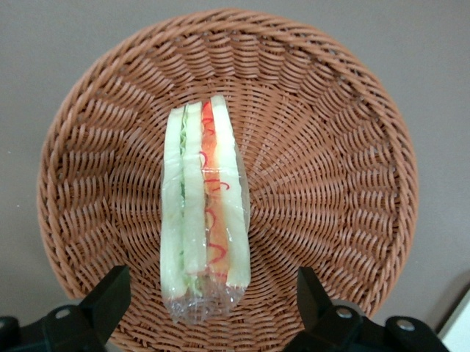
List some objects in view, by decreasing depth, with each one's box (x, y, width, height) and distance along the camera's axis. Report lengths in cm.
1. brown wicker basket: [37, 10, 380, 341], 25.7 cm
2. wrapped sandwich: [160, 95, 90, 228], 15.0 cm

